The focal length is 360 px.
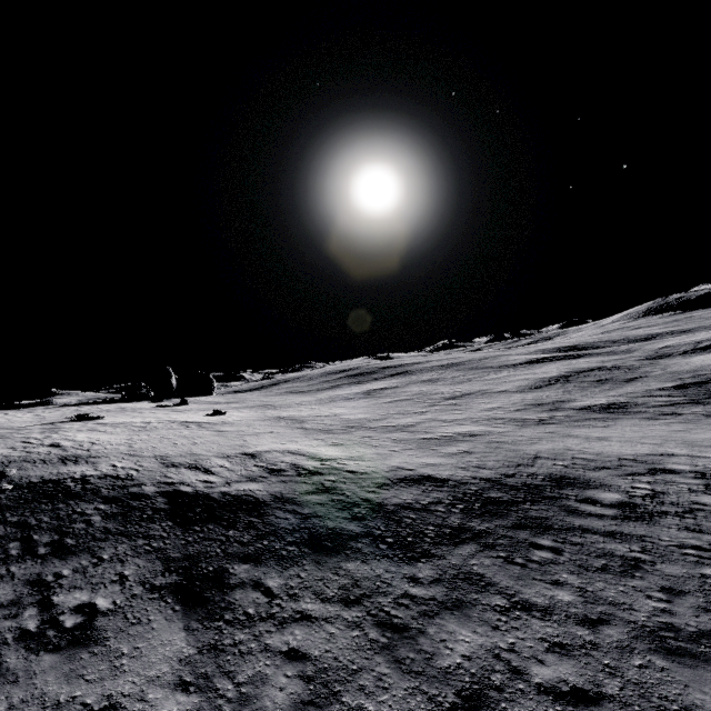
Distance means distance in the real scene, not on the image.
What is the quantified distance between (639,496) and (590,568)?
5235mm

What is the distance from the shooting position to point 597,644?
24.9ft

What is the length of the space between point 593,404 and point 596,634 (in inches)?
947

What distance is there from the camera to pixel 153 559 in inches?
459

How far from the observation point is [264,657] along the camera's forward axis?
26.5 ft

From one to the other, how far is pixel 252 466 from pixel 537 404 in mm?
23674

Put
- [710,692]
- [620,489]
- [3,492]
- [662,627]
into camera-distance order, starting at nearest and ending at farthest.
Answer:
1. [710,692]
2. [662,627]
3. [620,489]
4. [3,492]

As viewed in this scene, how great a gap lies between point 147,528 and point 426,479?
11.8m

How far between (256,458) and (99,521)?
845cm

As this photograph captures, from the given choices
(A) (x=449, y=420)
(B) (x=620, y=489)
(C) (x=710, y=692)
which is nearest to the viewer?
(C) (x=710, y=692)

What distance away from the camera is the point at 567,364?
169 feet

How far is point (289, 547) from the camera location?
12219 millimetres

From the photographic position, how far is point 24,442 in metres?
22.1

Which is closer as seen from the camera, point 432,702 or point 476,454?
point 432,702

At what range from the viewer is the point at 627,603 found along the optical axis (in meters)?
8.54

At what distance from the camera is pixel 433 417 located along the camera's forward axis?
30.9m

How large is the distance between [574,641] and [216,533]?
11.3m

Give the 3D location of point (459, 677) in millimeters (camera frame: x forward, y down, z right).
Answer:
(7277, 6584, 2126)

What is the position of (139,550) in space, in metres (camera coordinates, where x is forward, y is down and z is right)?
(12.09, 6.63, -7.35)

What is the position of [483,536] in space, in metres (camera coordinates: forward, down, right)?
(11.97, 6.08, 4.32)

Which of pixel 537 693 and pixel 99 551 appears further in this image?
pixel 99 551

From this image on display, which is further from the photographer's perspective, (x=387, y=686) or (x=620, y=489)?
(x=620, y=489)

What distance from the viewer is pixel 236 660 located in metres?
8.05
